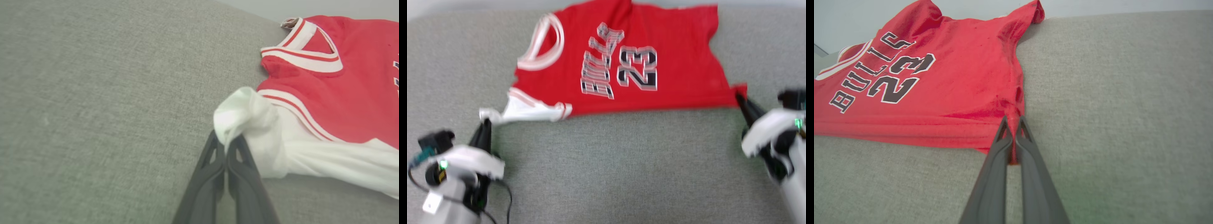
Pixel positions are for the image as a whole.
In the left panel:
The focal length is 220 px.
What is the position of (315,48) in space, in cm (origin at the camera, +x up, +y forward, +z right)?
(7.0, 22.8, 12.7)

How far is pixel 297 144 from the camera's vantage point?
0.128m

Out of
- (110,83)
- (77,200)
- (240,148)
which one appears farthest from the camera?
(110,83)

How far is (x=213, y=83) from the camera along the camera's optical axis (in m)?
0.175

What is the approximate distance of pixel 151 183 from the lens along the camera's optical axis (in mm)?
117

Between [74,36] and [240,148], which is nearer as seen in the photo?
[240,148]

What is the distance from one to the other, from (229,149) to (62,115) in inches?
4.08

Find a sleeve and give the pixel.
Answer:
(253, 117)

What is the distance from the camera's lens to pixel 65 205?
10.6 cm

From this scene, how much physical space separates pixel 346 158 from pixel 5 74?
0.214 meters

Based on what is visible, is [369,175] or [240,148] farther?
[369,175]

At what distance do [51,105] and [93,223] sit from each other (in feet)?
0.245

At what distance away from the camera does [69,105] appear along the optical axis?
0.463ft

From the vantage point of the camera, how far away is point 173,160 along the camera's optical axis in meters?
0.127

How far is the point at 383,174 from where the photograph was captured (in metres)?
0.114

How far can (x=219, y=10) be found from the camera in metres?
0.279

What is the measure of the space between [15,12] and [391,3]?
57.8 centimetres

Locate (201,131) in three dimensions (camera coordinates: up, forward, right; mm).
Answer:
(-12, 143, 1)
